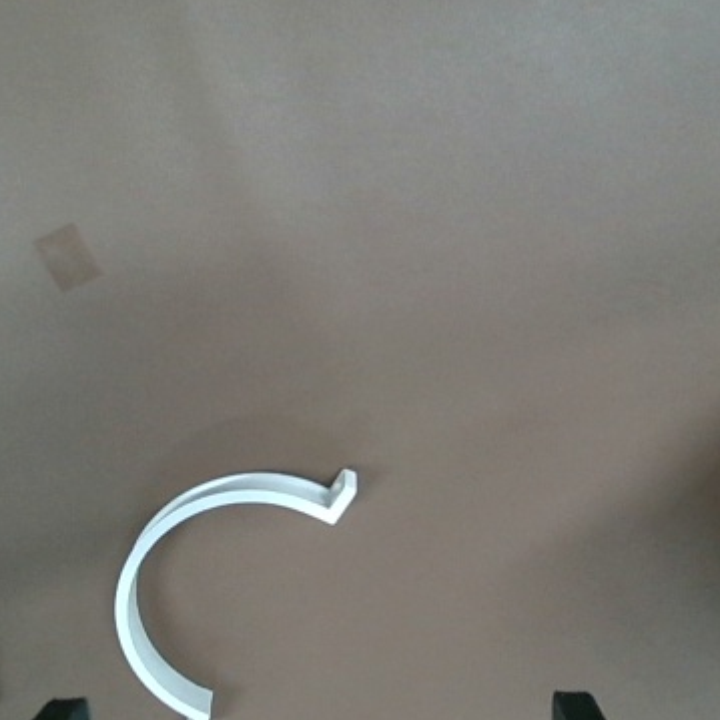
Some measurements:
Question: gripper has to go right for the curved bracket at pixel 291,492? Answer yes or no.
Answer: no

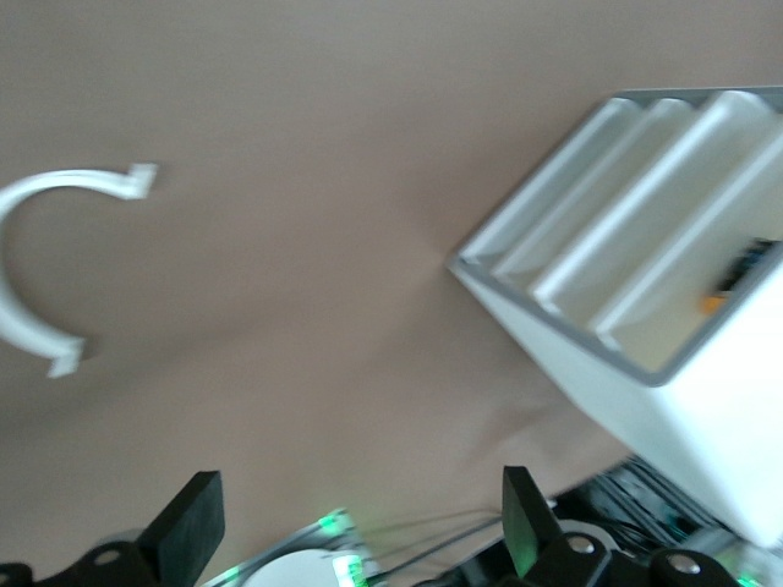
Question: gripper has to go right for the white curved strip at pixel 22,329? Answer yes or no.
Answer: no

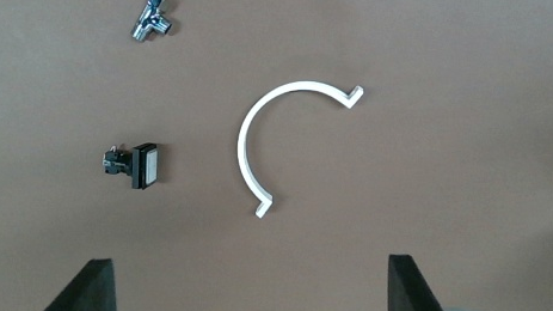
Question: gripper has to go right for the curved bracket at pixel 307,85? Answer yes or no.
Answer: yes

